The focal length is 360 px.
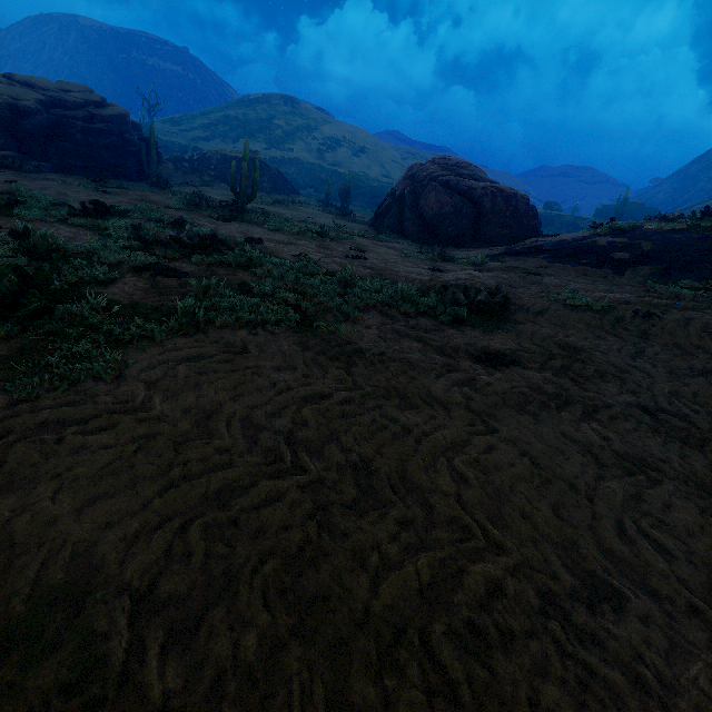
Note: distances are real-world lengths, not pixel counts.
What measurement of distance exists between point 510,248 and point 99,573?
1569 centimetres

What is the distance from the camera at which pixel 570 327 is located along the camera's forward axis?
276 inches

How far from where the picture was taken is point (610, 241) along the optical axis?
39.7 ft

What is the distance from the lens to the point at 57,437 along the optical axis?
247 centimetres

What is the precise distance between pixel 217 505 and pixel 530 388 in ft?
12.7

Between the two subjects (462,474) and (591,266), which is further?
(591,266)

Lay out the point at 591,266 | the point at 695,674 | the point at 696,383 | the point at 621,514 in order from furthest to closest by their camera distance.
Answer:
the point at 591,266
the point at 696,383
the point at 621,514
the point at 695,674

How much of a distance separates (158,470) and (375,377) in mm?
2397

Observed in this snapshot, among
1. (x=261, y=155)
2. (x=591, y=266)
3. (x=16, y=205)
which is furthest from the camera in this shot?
(x=261, y=155)

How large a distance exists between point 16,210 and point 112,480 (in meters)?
10.1

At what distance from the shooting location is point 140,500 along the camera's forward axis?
2.14 metres

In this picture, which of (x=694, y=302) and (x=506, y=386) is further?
(x=694, y=302)

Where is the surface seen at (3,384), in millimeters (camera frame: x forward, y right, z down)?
(2877, -2845, 229)

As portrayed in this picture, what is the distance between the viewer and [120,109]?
2362 cm

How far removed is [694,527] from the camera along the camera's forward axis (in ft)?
8.87

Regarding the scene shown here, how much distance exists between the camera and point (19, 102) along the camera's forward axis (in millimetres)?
18516

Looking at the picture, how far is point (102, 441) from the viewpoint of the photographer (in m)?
2.49

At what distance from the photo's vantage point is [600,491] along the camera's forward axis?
2.92 metres

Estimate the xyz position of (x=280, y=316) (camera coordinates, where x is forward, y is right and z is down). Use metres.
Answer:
(5.20, -1.10, -0.58)

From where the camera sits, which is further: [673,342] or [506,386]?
[673,342]

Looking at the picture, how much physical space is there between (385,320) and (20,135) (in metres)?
24.7

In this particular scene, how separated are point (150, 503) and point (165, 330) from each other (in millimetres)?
2583

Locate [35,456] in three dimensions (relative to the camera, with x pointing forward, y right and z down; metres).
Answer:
(2.29, -2.07, 0.65)
